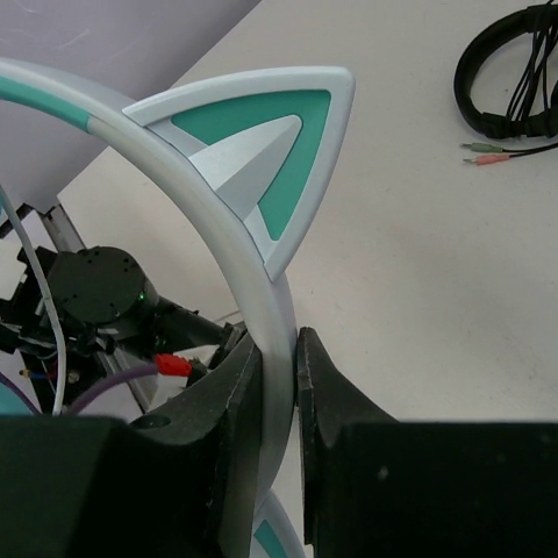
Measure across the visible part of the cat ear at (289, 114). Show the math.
Physical size ≈ 3.9 cm
Endpoints: (210, 184), (341, 69)
Apparent size = √((341 - 210)² + (184 - 69)²) = 174 px
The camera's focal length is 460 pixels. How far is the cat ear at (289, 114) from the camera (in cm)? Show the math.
Distance = focal length · physical size / apparent size = 460 · 3.9 / 174 = 10.3 cm
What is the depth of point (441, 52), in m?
0.594
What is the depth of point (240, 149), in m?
0.105
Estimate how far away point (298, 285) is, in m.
0.530
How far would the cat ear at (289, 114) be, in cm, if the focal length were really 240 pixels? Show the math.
Distance = focal length · physical size / apparent size = 240 · 3.9 / 174 = 5.4 cm
